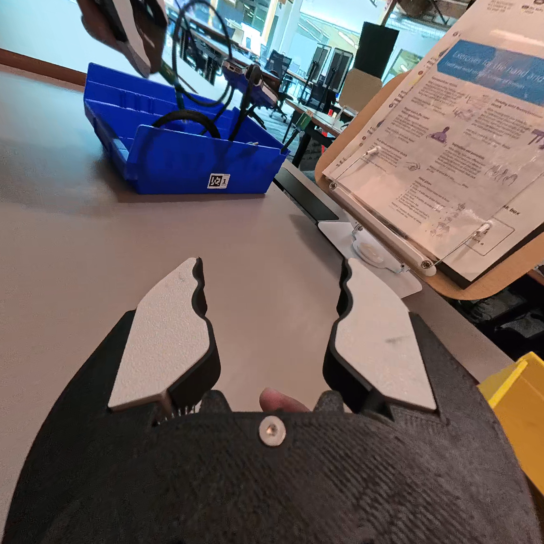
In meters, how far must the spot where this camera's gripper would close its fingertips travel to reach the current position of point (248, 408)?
0.143

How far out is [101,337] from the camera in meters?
0.197

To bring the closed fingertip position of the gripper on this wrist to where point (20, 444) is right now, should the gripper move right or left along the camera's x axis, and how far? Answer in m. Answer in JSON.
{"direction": "left", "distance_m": 0.154}

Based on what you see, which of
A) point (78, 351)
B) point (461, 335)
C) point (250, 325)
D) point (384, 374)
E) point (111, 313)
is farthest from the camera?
point (461, 335)

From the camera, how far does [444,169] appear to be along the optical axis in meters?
0.331

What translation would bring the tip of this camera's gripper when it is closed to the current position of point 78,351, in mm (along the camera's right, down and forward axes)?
(-155, 72, 39)

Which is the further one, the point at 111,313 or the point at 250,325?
the point at 250,325

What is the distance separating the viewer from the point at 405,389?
62 millimetres

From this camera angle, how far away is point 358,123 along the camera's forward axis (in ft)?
1.322

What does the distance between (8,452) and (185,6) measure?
1.747ft

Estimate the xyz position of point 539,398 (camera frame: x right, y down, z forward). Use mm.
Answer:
(290, 138, 248)

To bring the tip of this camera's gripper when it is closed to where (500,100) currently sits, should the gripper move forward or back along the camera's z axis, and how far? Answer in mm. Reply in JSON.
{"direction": "forward", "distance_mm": 165}

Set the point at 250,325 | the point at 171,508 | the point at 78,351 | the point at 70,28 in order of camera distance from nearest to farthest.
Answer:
the point at 171,508 → the point at 78,351 → the point at 250,325 → the point at 70,28

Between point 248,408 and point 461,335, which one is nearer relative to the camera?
point 248,408

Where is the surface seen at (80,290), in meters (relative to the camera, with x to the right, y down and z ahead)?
(-0.181, 0.018, 0.216)

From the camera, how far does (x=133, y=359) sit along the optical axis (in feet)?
0.228

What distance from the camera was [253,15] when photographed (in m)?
4.904

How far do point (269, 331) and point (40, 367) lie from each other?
0.194 m

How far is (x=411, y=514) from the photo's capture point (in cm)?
3.9

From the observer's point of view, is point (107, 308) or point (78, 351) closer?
point (78, 351)

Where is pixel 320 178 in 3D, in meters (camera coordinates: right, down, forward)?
(0.091, -0.173, 0.425)

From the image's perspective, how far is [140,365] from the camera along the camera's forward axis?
6.8 cm

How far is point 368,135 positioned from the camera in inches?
15.35

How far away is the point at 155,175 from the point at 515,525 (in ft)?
1.341

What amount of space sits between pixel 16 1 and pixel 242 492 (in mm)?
1396

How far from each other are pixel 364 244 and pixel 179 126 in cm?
47.3

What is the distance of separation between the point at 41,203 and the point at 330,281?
1.300 feet
